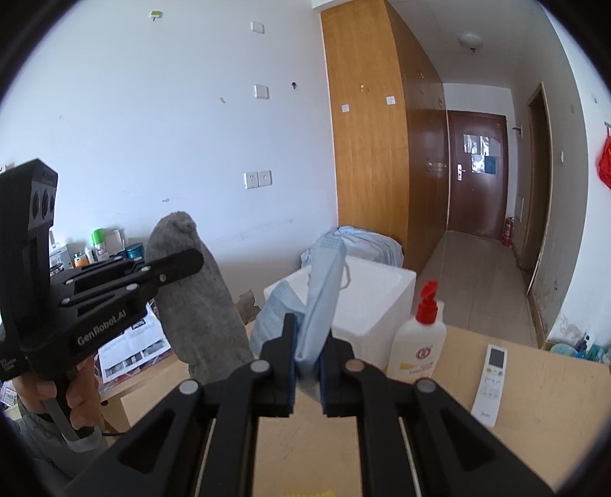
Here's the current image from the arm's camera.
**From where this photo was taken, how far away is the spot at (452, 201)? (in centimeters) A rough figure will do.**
322

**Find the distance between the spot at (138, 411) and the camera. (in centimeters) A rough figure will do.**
27

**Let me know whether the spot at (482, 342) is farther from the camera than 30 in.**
No.

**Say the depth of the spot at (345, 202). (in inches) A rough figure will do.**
70

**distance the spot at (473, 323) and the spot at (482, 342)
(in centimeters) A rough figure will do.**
139

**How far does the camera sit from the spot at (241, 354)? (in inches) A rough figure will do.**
8

